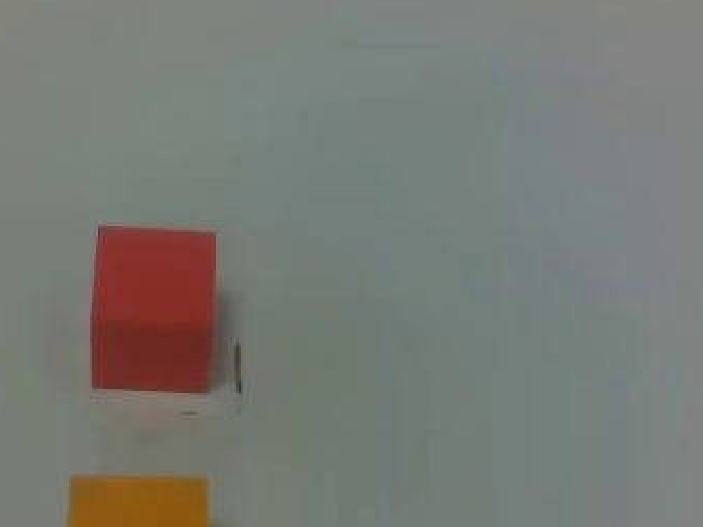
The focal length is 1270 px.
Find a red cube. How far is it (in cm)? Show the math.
Location: (151, 323)
Edges: (148, 388), (158, 230)
Size in the image = sqrt((158 - 148)**2 + (388 - 230)**2) = 158 px
True size ~ 5.4 cm
Distance = focal length * true size / size in the image = 1270 * 5.4 / 158 = 43.4 cm
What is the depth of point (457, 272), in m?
0.483
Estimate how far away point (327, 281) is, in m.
0.476
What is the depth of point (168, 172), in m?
0.506
